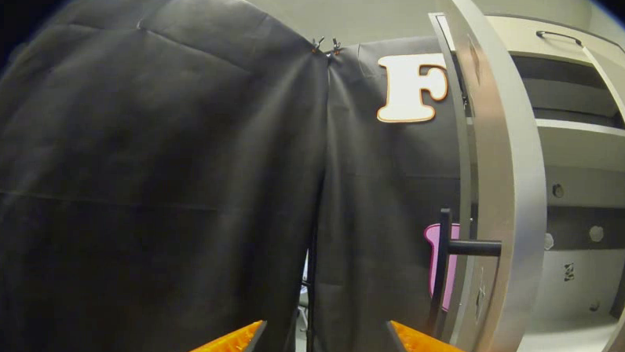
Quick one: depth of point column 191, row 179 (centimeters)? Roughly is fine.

42

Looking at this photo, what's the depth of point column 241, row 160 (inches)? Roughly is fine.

21

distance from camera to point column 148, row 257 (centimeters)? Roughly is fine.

33

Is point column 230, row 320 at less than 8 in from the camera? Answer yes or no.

no

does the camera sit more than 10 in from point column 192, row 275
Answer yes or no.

yes

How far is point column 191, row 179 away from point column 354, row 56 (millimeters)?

777

